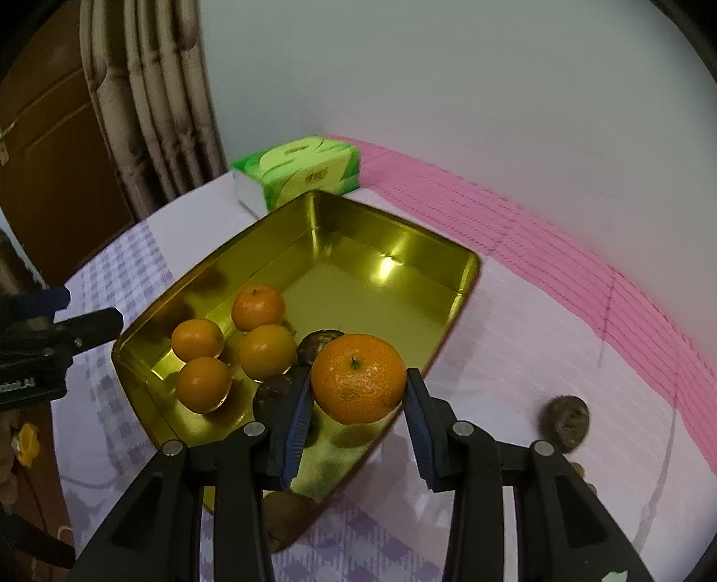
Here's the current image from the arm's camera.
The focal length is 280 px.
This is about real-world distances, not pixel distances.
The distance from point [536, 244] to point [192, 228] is 429 mm.
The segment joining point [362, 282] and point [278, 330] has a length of 94 mm.
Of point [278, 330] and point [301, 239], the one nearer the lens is point [278, 330].
